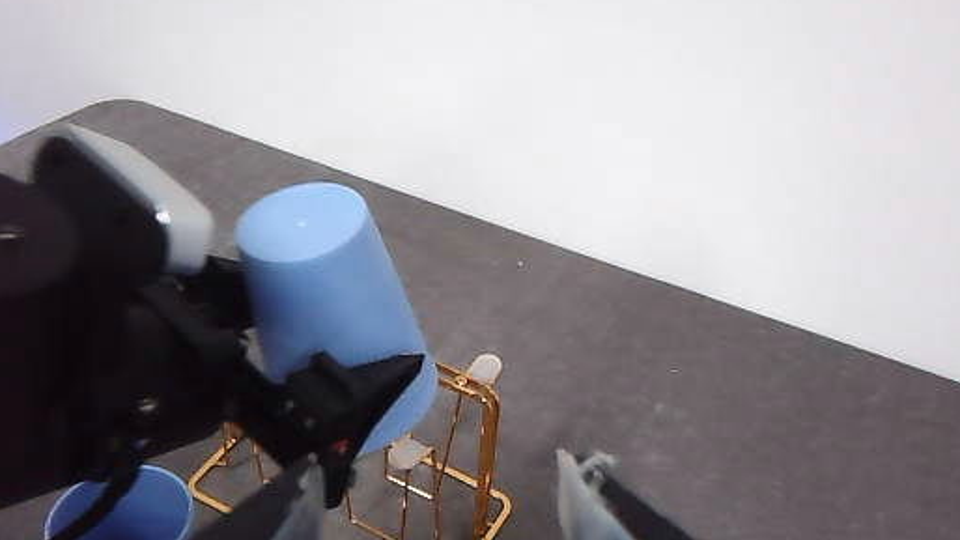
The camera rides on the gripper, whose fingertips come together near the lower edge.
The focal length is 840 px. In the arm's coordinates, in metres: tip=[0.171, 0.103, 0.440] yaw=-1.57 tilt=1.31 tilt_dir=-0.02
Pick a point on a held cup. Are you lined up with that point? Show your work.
Held cup: pixel (322, 309)
Spot straight below the gripper: below the picture
Offset right in the picture ≈ -0.043 m
Offset up in the picture ≈ 0.178 m
Picture right, in the arm's axes = (cos(yaw), sin(yaw)) = (cos(-1.57), sin(-1.57)) = (0.001, -1.000)
Picture up, in the arm's axes = (-sin(yaw), cos(yaw)) = (1.000, 0.001)
Move = offset right × picture right + offset up × picture up = -0.043 × (0.001, -1.000) + 0.178 × (1.000, 0.001) = (0.178, 0.043) m
Target = tip + move = (0.171, 0.103) + (0.178, 0.043) = (0.349, 0.146) m
Distance to move = √(0.178² + 0.043²) = 0.183 m
Lined up (within 0.02 m)? 0.183 ≥ 0.02, so no
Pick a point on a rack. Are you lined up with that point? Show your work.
Rack: pixel (490, 466)
Spot straight below the gripper: below the picture
Offset right in the picture ≈ 0.054 m
Offset up in the picture ≈ 0.304 m
Picture right, in the arm's axes = (cos(yaw), sin(yaw)) = (cos(-1.57), sin(-1.57)) = (0.001, -1.000)
Picture up, in the arm's axes = (-sin(yaw), cos(yaw)) = (1.000, 0.001)
Move = offset right × picture right + offset up × picture up = 0.054 × (0.001, -1.000) + 0.304 × (1.000, 0.001) = (0.304, -0.054) m
Target = tip + move = (0.171, 0.103) + (0.304, -0.054) = (0.475, 0.049) m
Distance to move = √(0.304² + (-0.054)²) = 0.309 m
Lined up (within 0.02 m)? 0.309 ≥ 0.02, so no
